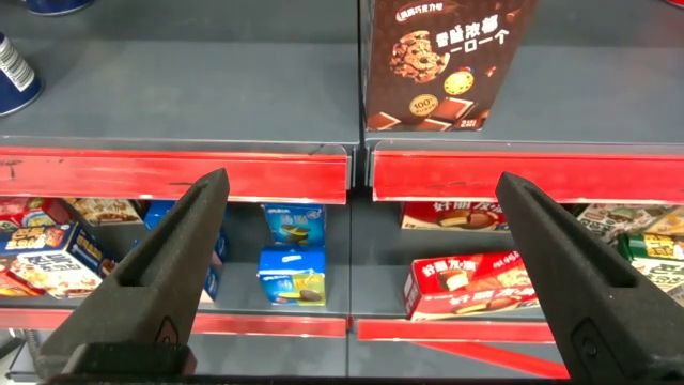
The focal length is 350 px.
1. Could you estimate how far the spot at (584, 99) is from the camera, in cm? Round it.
28 centimeters.
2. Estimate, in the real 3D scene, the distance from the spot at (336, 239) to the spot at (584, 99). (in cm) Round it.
46 centimeters.
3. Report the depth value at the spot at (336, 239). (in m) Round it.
0.65 meters.
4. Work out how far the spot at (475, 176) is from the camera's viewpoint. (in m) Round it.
0.26 meters.
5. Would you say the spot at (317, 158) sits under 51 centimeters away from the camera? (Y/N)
Y.
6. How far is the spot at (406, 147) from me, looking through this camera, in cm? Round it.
26 centimeters.
